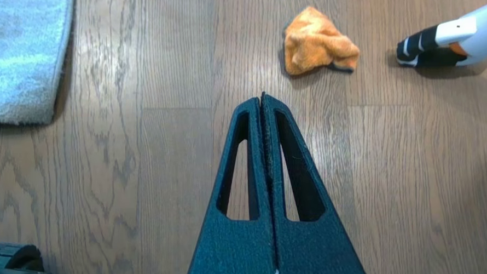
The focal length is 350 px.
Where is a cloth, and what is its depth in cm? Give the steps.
Position in the image: (318, 40)
Opposite edges: (284, 42), (348, 37)
Size in pixels = √((348 - 284)² + (42 - 37)²) = 64 px
Physical size ≈ 11.7 cm
Depth = focal length × physical size / size in pixels = 350 × 11.7 / 64 = 64.0 cm
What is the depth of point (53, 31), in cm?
65.6
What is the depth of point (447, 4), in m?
0.695
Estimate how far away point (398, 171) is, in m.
0.627
